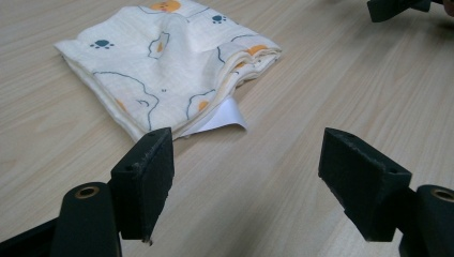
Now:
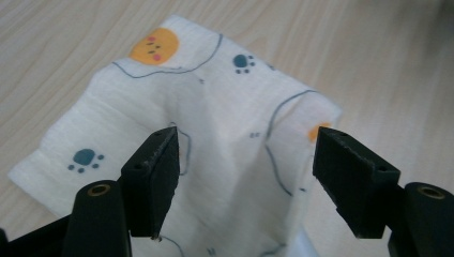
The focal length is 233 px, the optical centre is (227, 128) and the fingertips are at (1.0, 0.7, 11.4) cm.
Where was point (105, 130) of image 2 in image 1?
[119, 33]
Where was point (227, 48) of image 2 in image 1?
[211, 12]
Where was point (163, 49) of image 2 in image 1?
[169, 7]
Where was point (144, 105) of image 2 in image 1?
[148, 24]
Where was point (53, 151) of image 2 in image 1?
[84, 38]
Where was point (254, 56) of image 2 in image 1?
[226, 17]
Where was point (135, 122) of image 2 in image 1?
[139, 32]
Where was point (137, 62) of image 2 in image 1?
[151, 9]
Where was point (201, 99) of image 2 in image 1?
[185, 27]
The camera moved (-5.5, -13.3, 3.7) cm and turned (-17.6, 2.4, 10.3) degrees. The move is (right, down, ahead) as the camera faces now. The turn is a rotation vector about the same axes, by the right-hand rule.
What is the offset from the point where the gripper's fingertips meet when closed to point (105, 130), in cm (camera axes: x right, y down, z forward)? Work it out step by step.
Same point in image 1: (119, 33)
Lens distortion: small
Without the rotation = (119, 33) rotated by (17.6, -2.4, -10.3) degrees = (59, -41)
Shift in y = -41 - 130 = -171 px
Pixels from centre = -41 - 128 = -169 px
Depth = (focal length * move down - pixels from centre * move ahead) / shift = (233 * (-13.3) - (-169) * 3.7) / (-171) = (-3098.9 - (-625.3)) / (-171) = -2473.6 / (-171) = 14.5 cm
Right of the camera = (x - centre x) * depth / focal length = (105 - 227) * 14.5 / 233 = -7.6 cm
Down from the camera = (y - centre y) * depth / focal length = (130 - 128) * 14.5 / 233 = 0.1 cm
Offset = (right, down, depth) - fingertips = (-7.6, 0.1, 14.5) - (1.0, 0.7, 11.4) = (-8.6, -0.6, 3.1) cm
If I closed now, would that point be between the fingertips? no
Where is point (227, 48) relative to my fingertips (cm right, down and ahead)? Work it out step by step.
Same point in image 1: (211, 12)
Lens distortion: small
Without the rotation = (211, 12) rotated by (17.6, -2.4, -10.3) degrees = (163, -91)
Shift in y = -91 - 48 = -139 px
Pixels from centre = -91 - 128 = -219 px
Depth = (focal length * move down - pixels from centre * move ahead) / shift = (233 * (-13.3) - (-219) * 3.7) / (-139) = (-3098.9 - (-810.3)) / (-139) = -2288.6 / (-139) = 16.5 cm
Right of the camera = (x - centre x) * depth / focal length = (227 - 227) * 16.5 / 233 = 0.0 cm
Down from the camera = (y - centre y) * depth / focal length = (48 - 128) * 16.5 / 233 = -5.7 cm
Offset = (right, down, depth) - fingertips = (0.0, -5.7, 16.5) - (1.0, 0.7, 11.4) = (-1.0, -6.4, 5.1) cm
If I closed now, would that point be between the fingertips? no
